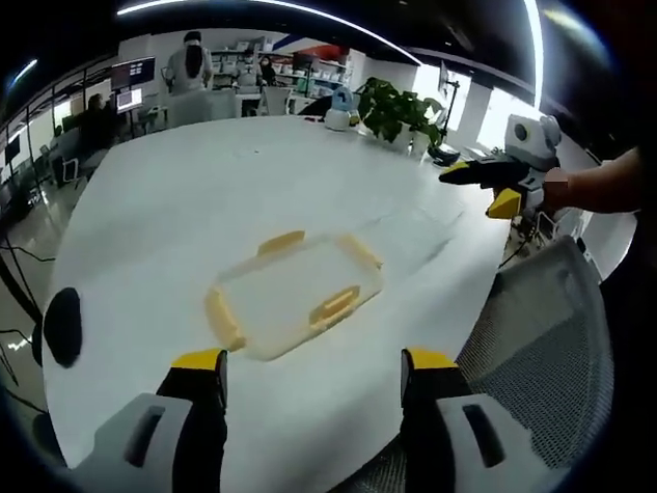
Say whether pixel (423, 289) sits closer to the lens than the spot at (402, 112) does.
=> Yep.
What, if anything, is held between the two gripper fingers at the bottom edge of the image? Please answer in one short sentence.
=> The gripper fingers are open and are not holding anything.
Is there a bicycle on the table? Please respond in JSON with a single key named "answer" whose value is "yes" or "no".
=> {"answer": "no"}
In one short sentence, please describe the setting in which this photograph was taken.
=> The photograph was taken in an indoor office or laboratory space with a large white table in the foreground.
